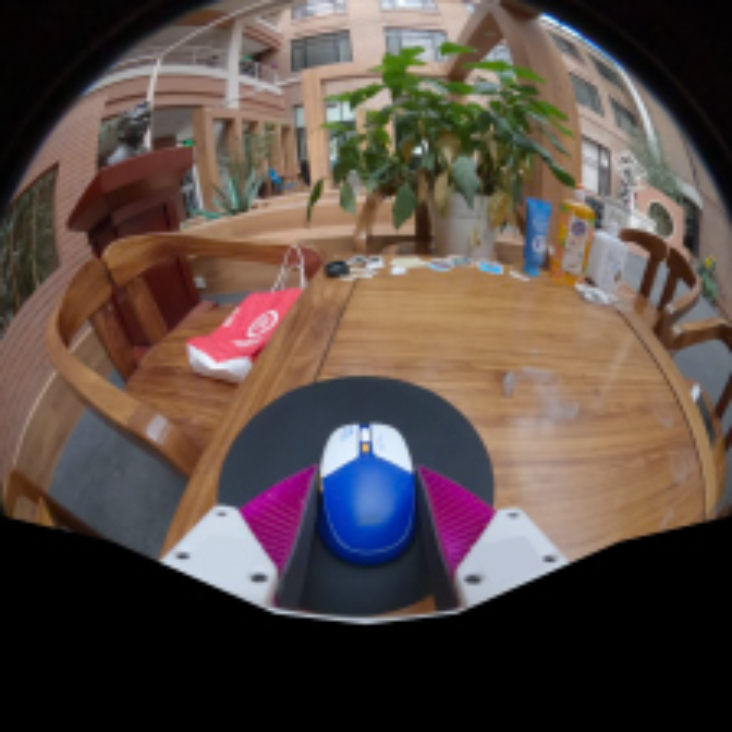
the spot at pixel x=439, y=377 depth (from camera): 283 millimeters.
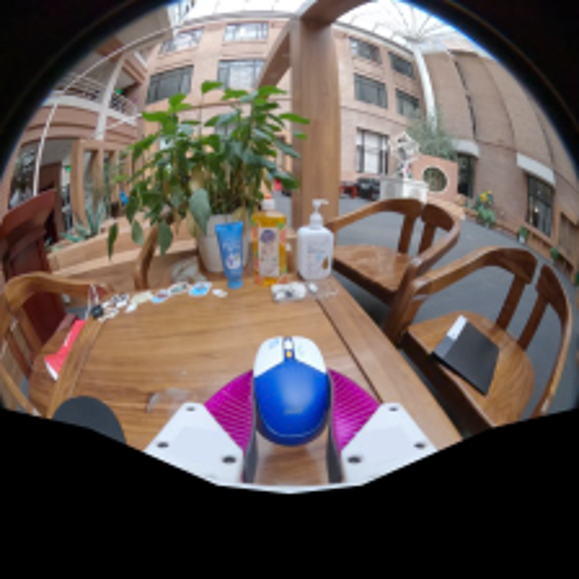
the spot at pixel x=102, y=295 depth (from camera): 583 millimeters.
